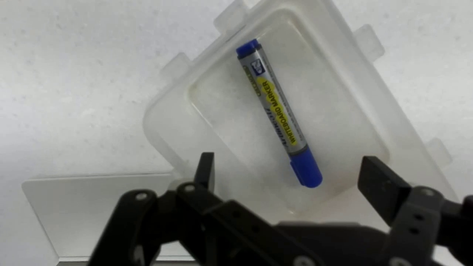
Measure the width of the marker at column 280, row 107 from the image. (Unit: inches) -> 0.7 inches or so.
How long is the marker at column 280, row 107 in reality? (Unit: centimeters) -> I'd put the marker at column 280, row 107 at 13.0 centimeters.
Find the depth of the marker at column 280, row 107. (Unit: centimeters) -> Maybe 20.0 centimeters.
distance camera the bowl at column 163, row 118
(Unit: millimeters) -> 235 millimeters.
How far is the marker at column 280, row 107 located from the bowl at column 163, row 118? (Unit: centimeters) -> Looks like 10.3 centimeters.
